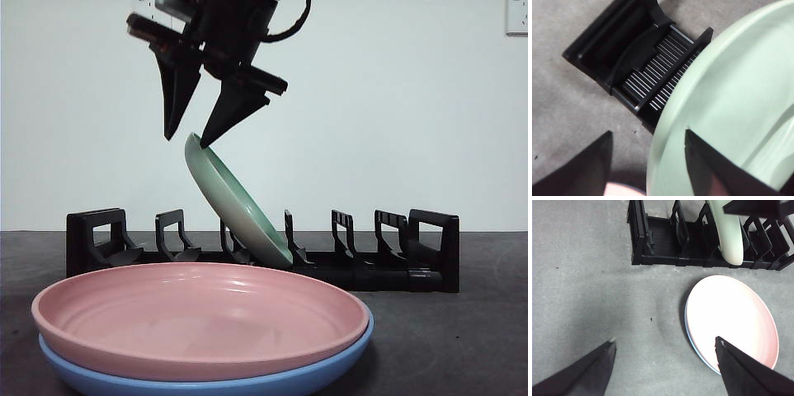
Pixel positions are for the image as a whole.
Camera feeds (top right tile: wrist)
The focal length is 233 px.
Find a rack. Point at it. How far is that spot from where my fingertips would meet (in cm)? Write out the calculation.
Where the fingertips would meet: pixel (649, 138), depth ≈ 12.3 cm
Rack: pixel (628, 57), depth ≈ 26.7 cm
Ahead = object depth − fingertip depth = 26.7 − 12.3 = 14.4 cm
Right of the fingertips ≈ -2.3 cm
Down from the fingertips ≈ -5.8 cm
Total distance = √(ahead² + right² + down²) = √(14.4² + (-2.3)² + (-5.8)²) = 15.7 cm
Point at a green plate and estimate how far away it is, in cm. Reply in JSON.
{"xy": [736, 113], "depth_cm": 17.8}
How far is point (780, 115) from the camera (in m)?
0.20
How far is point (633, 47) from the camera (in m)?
0.27
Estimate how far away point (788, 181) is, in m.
0.21
